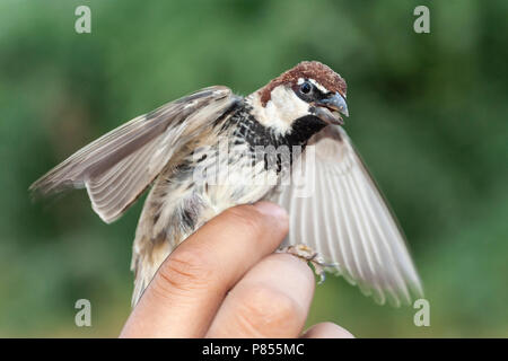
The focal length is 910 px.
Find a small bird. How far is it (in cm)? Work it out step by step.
Position in the image: (247, 169)
Endpoints: (61, 163), (386, 207)
Span in pixels = √((386 - 61)² + (207 - 163)²) = 328 px
Real span ≈ 10.5 cm
Depth = focal length × real span / span in pixels = 910 × 10.5 / 328 = 29.1 cm
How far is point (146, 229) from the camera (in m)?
0.305
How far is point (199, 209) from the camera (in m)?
0.291
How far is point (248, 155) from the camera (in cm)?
28.3
